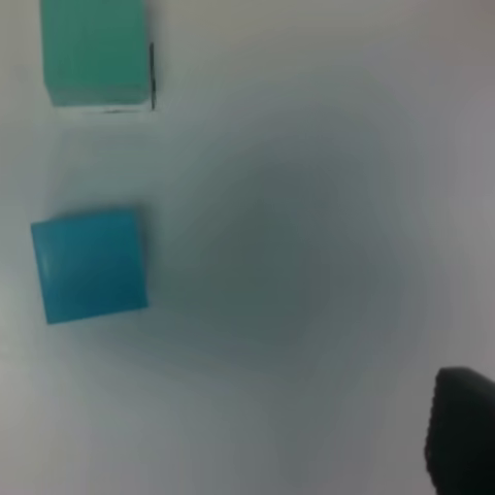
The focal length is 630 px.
alignment offset from the gripper axis to the teal-green cube at 95,38	2.6 cm to the left, 5.4 cm up.
gap fingertips the cyan-blue block at 90,265	13.2 cm.
the teal-green cube at 95,38 ahead of fingertips along the gripper's axis	16.3 cm.
